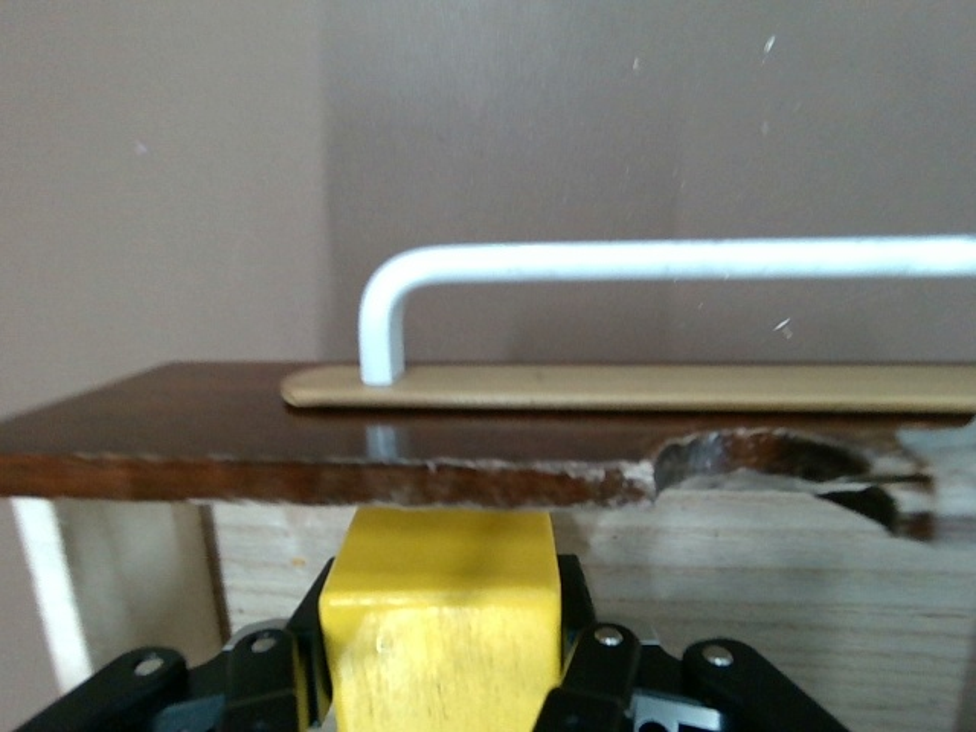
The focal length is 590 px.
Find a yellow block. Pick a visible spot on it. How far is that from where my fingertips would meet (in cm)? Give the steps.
Where the fingertips would meet: at (453, 583), depth ~ 16.4 cm
Yellow block: at (438, 606), depth ~ 12.1 cm
Ahead = object depth - fingertip depth = 12.1 - 16.4 = -4.3 cm
Right of the fingertips ~ 0.0 cm
Down from the fingertips ~ -1.1 cm
Total distance = sqrt(ahead**2 + right**2 + down**2) = sqrt((-4.3)**2 + 0.0**2 + (-1.1)**2) = 4.4 cm
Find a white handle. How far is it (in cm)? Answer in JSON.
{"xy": [412, 270], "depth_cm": 12.6}
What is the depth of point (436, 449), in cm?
10.5
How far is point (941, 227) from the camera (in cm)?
24.9
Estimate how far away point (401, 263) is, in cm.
12.7
